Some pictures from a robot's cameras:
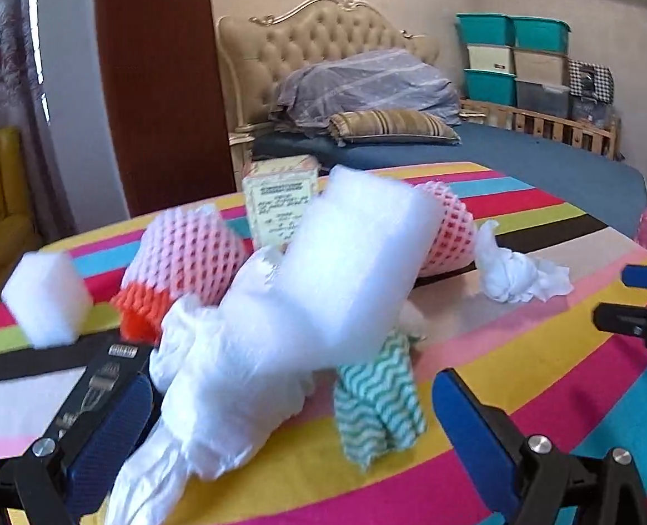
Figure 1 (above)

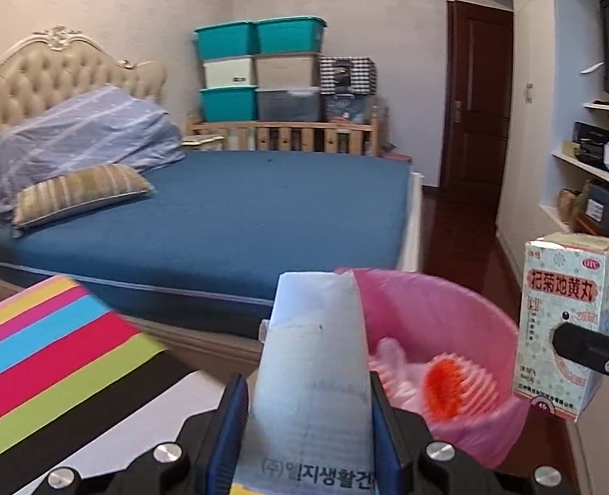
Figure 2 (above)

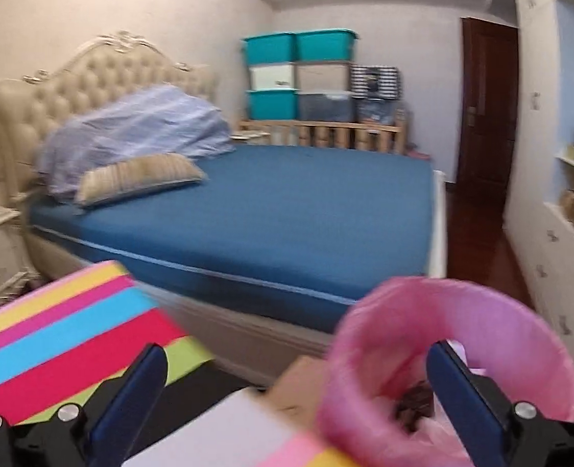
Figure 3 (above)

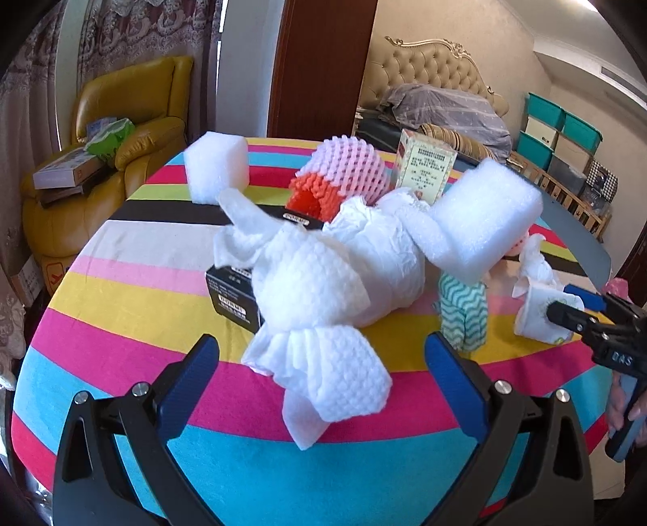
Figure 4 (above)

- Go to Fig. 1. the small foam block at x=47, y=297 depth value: 197mm.
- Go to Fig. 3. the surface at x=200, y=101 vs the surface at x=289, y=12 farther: The surface at x=289, y=12.
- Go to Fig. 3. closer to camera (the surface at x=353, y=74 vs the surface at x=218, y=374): The surface at x=218, y=374.
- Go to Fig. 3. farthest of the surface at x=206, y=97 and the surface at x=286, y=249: The surface at x=206, y=97.
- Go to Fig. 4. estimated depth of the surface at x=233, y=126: 1259mm.
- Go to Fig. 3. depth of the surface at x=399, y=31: 2975mm.
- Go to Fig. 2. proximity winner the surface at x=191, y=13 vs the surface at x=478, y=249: The surface at x=478, y=249.
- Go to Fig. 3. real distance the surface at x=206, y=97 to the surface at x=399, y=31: 2344mm.
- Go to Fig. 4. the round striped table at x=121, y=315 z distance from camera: 140mm.
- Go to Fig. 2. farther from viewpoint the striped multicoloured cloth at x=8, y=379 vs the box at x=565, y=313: The striped multicoloured cloth.
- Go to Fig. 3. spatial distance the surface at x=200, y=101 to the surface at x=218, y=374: 1975mm.
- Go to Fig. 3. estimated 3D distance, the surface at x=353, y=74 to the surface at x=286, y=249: 2579mm.
